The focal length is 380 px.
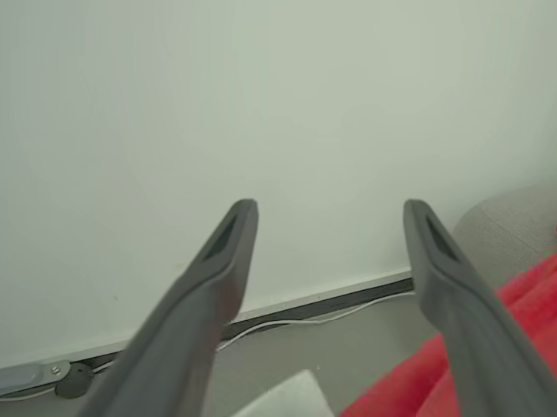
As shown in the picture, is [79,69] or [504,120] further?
[504,120]

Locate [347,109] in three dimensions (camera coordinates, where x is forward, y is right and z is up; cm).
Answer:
(59.1, 11.1, 16.0)

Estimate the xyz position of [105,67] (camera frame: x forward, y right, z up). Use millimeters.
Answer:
(478, -216, 177)

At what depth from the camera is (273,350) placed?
70.6 centimetres

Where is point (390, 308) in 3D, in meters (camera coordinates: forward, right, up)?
(0.772, 0.235, -0.211)

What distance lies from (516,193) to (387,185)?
21.5 centimetres

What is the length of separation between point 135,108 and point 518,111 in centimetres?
68.5

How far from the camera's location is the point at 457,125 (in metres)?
0.661

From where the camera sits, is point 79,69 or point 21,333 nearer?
point 79,69

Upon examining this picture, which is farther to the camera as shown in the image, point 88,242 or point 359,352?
point 359,352

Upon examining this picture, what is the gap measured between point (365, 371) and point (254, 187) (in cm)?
37.4

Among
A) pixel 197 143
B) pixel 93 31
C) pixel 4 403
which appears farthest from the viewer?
pixel 4 403

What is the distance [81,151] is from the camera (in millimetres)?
519

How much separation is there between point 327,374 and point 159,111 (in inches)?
19.89

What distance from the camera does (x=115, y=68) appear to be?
0.482m

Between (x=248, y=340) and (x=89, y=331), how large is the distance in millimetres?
270

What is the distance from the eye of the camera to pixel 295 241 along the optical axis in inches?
27.02

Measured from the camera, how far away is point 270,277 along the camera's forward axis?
711 mm

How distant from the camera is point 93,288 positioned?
621 mm

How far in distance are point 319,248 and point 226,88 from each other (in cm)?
33.9

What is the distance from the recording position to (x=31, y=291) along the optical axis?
0.593 metres

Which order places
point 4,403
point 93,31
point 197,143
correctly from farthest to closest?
point 4,403 → point 197,143 → point 93,31

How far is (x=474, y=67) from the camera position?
0.611 metres
